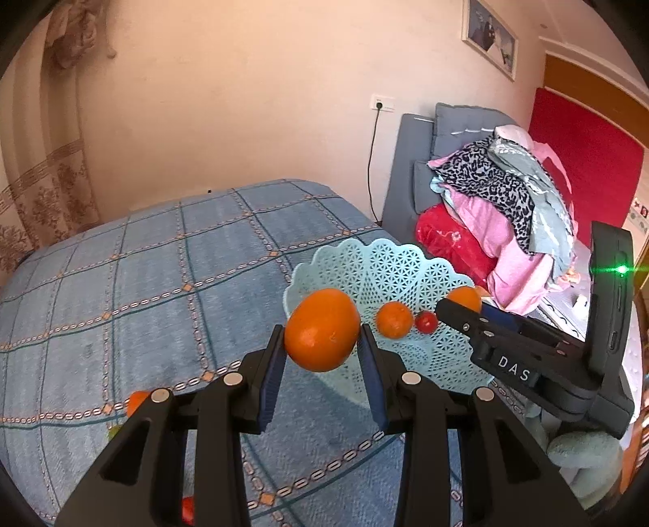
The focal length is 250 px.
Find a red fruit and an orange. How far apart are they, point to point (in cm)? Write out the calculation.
Red fruit: pixel (426, 322), depth ≈ 24.7 cm
Orange: pixel (321, 333), depth ≈ 10.0 cm
Difference in the image plane ≈ 11.8 cm
Depth difference = 24.7 − 10.0 = 14.7 cm
Distance = √(difference in the image plane² + depth difference²) = √(11.8² + 14.7²) = 18.9 cm
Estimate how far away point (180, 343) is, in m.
0.228
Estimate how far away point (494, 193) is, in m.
0.993
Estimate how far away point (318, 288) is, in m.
0.263
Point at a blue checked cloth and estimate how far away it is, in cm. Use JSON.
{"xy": [163, 295], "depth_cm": 27.2}
